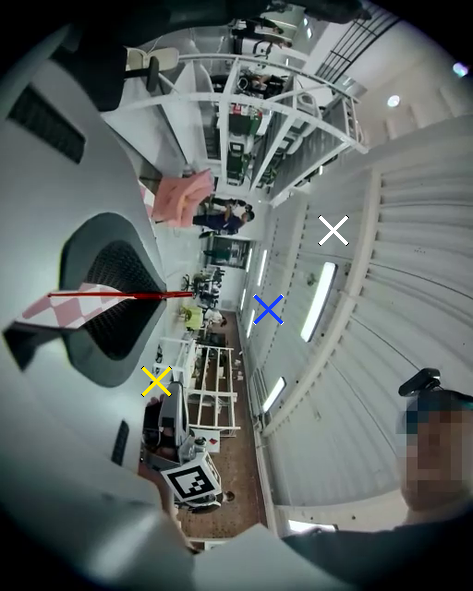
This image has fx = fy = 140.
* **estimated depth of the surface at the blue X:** 4.8 m
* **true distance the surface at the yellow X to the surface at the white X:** 4.4 m
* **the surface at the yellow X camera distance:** 2.3 m
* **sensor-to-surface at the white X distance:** 2.1 m
